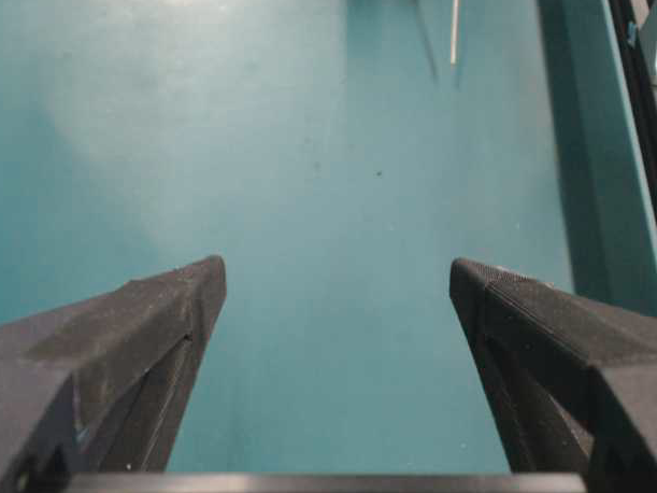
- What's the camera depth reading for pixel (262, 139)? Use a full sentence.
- From where the picture was taken, pixel (262, 139) is about 29.3cm away.
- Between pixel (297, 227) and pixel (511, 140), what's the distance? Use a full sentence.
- distance from pixel (297, 227) to pixel (511, 140) is roughly 10.0cm
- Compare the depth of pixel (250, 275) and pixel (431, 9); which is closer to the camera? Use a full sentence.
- Depth-wise, of pixel (250, 275) and pixel (431, 9), the nearer is pixel (250, 275).
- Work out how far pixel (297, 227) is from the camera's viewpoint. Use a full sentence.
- Pixel (297, 227) sits 27.2cm from the camera.
